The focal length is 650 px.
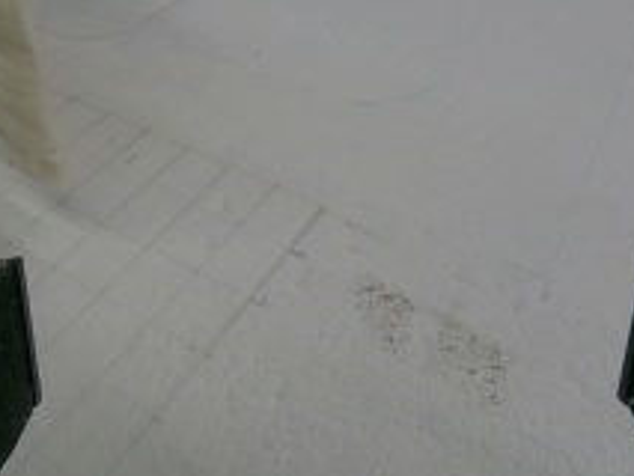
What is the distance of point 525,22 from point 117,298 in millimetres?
247

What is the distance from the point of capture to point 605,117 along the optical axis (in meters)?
0.28

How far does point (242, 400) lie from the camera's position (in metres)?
0.17

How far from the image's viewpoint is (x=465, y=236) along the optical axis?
22.4cm

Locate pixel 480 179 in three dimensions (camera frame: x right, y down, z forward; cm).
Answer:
(5.9, -2.1, 24.5)

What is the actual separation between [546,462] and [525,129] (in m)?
0.14

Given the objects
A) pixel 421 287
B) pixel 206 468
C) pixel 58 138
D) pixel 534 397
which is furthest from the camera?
pixel 58 138

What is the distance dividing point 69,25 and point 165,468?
0.23m

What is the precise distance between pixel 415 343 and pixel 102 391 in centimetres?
9.0

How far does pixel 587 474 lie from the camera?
16.8cm

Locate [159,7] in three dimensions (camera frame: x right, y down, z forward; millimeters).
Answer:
(-78, -113, 315)

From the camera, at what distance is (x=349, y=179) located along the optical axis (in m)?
0.24

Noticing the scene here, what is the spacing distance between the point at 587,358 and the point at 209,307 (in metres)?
0.11

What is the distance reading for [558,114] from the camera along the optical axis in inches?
10.94

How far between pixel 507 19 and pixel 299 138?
0.475 feet

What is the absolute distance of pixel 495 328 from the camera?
19.8cm

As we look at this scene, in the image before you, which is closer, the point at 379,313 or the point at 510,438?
the point at 510,438

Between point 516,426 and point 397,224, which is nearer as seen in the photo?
point 516,426

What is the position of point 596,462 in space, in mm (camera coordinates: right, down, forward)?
(71, 58, 171)

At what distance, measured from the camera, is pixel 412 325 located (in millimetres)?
195

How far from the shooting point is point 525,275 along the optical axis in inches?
8.42

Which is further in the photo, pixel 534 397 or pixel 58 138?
pixel 58 138

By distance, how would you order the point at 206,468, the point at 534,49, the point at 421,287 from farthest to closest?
the point at 534,49 → the point at 421,287 → the point at 206,468
